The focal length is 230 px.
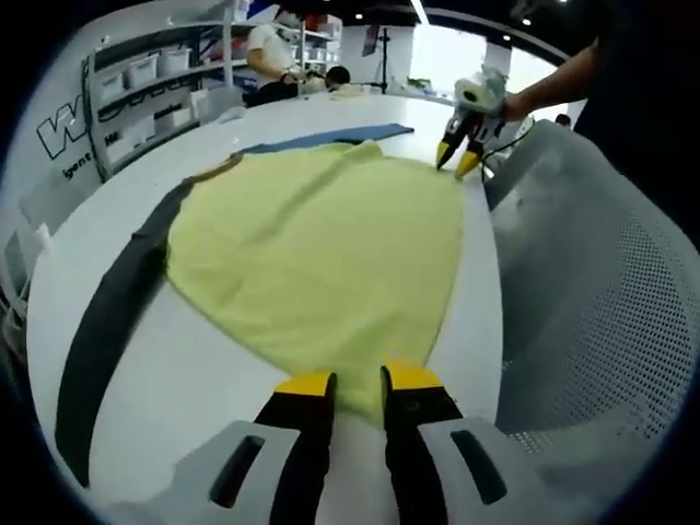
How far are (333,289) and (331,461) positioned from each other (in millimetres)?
118

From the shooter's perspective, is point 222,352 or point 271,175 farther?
point 271,175

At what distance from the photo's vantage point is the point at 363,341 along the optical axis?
0.143m

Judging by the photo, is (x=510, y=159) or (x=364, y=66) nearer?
(x=510, y=159)

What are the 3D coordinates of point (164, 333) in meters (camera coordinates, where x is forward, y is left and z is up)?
(0.133, 0.151, -0.057)

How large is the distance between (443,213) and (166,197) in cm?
41.0

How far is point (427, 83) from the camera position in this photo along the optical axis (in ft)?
9.595

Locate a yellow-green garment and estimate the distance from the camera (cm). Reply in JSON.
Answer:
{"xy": [317, 252], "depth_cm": 19.8}

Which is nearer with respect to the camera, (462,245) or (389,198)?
(462,245)

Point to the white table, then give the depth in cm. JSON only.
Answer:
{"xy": [208, 372], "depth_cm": 11.9}

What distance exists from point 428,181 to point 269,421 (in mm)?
333

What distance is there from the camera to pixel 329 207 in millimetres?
249

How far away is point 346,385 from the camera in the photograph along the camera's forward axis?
12.1 cm

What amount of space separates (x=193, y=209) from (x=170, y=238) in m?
0.061

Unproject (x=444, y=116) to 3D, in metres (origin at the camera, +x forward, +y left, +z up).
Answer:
(0.888, -0.427, 0.689)

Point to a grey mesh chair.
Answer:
(591, 317)

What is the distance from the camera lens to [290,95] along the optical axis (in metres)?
1.348

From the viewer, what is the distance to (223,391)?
0.369ft

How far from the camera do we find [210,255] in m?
0.188

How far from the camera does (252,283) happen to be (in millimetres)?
170
